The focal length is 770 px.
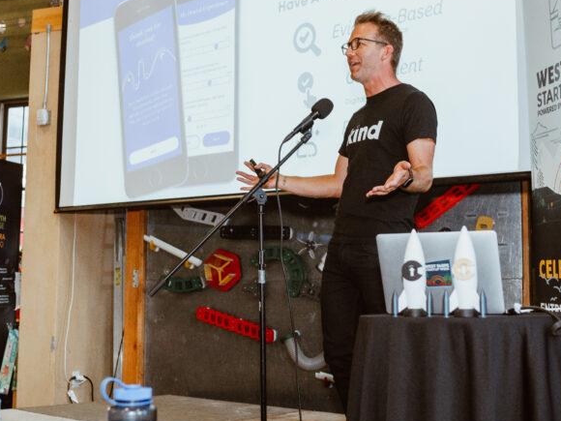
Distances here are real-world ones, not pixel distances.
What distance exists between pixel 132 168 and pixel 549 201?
8.29ft

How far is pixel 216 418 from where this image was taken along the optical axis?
3952 millimetres

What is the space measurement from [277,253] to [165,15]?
1460mm

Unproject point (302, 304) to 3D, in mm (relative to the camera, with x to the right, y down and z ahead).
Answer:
(122, 519, 4288)

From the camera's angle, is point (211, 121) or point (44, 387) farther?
point (44, 387)

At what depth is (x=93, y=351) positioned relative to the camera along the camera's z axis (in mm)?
5159

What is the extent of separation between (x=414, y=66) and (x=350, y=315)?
48.7 inches

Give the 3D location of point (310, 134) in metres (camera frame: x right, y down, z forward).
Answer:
(0.10, -0.25, 2.51)

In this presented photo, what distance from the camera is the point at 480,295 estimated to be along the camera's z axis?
5.98ft

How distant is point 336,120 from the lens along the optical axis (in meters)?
3.59

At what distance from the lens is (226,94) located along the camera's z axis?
4.02 m

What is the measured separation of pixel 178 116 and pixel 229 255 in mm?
905

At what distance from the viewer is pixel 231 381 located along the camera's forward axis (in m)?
4.58

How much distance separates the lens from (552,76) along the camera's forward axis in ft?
8.86

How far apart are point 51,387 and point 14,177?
54.9 inches

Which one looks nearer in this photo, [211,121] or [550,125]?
[550,125]

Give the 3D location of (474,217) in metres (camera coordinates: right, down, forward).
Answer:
(0.94, 0.03, 3.71)

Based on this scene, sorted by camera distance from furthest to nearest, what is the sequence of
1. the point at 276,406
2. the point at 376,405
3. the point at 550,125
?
the point at 276,406
the point at 550,125
the point at 376,405

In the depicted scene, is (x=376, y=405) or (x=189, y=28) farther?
(x=189, y=28)

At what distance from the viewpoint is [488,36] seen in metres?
3.15

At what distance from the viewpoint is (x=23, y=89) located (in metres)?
8.94

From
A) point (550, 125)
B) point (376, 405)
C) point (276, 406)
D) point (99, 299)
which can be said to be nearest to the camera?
point (376, 405)

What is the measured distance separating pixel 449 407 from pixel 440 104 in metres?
1.88
